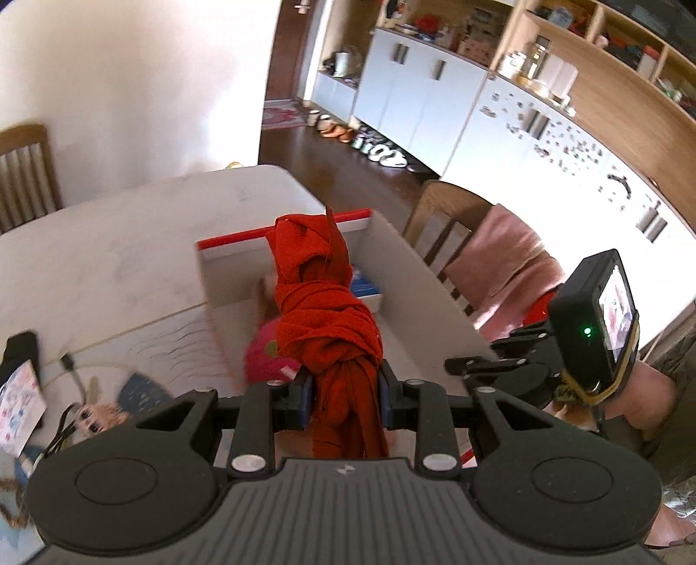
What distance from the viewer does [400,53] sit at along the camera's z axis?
1793mm

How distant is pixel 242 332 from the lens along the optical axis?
35.3 cm

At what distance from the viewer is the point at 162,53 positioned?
2.428ft

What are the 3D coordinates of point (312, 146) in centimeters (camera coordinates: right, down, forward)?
(-24.1, -108.9, 229.8)

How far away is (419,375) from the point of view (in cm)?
36.8

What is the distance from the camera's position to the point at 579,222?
1.358 meters

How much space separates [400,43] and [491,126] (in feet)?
2.985

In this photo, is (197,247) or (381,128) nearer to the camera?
(197,247)

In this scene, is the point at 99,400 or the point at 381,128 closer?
the point at 99,400

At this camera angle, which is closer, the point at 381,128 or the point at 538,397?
the point at 538,397

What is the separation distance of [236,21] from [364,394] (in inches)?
49.46

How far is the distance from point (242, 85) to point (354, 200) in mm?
1035

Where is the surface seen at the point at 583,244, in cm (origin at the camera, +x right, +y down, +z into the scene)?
(126.5, -24.1, 137.5)

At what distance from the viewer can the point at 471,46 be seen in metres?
1.543

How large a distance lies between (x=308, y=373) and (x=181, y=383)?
0.246m

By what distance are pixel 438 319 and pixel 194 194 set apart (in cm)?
42.9

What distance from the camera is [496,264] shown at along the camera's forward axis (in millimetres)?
625

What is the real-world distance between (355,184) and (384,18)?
1362 millimetres

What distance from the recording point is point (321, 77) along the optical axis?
250.6 cm

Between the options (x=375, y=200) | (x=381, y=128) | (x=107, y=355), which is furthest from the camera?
(x=381, y=128)

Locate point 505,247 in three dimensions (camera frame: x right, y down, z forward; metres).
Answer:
(0.329, -0.087, 0.606)

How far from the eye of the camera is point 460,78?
5.134 ft

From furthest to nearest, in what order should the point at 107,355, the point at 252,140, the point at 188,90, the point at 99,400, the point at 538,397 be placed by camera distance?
the point at 252,140
the point at 188,90
the point at 107,355
the point at 99,400
the point at 538,397
